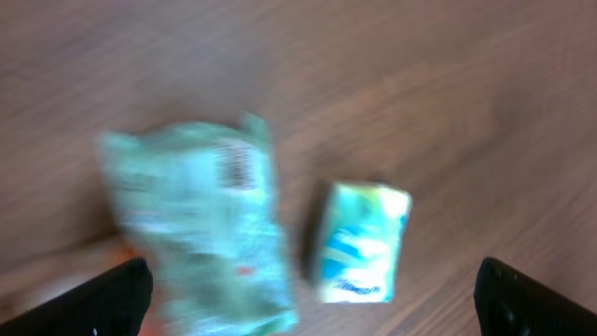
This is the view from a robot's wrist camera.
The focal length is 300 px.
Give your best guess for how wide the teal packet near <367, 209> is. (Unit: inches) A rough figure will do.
Looks like 2 inches.
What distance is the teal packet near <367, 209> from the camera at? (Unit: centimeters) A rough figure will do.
The teal packet near <367, 209> sits about 18 centimeters away.
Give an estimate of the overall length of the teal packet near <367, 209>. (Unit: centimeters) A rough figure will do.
I'd say 7 centimeters.
